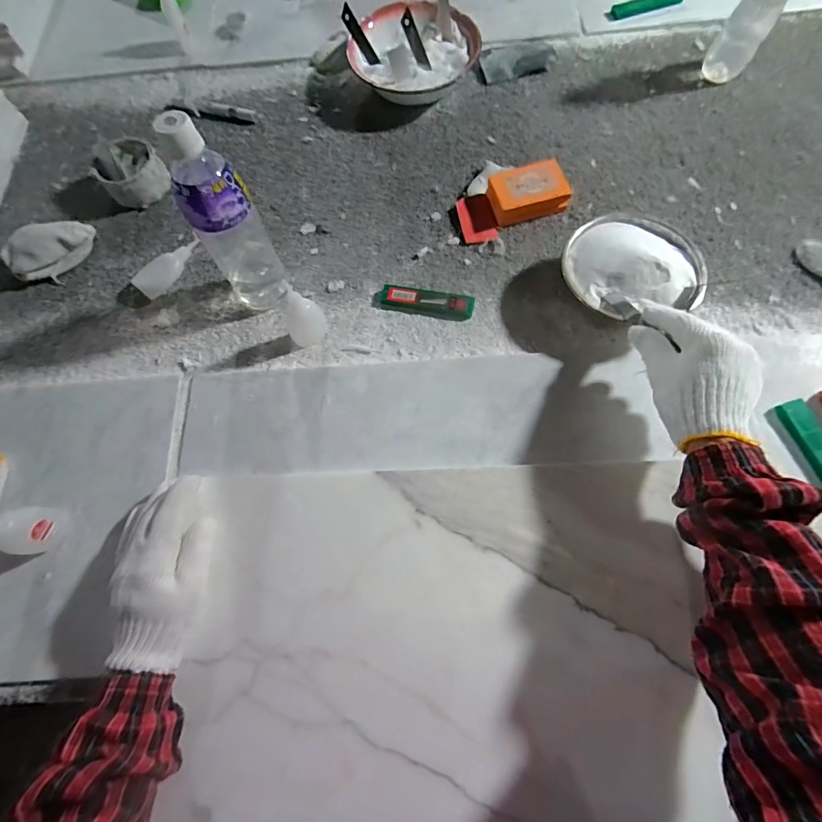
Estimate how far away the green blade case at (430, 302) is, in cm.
49.3
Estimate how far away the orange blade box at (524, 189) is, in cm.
52.8
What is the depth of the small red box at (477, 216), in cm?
53.5
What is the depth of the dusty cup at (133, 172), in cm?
56.2
